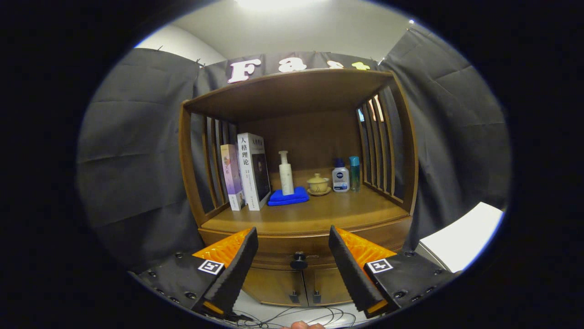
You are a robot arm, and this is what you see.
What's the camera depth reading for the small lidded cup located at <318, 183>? 506 millimeters
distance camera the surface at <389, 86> 264 millimeters
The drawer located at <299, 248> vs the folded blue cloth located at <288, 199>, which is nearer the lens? the drawer
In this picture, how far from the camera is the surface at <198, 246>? 675 millimeters
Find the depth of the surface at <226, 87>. 273 millimeters
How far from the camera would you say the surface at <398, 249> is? 262 millimeters
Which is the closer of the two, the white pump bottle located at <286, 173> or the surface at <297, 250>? the surface at <297, 250>
